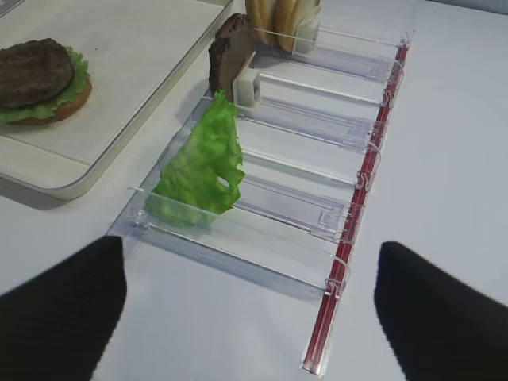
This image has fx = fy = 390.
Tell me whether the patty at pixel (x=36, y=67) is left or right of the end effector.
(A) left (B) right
A
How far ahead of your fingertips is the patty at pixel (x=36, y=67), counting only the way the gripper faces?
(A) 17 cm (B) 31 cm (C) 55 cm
B
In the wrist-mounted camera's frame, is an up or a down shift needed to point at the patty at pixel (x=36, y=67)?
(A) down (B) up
B
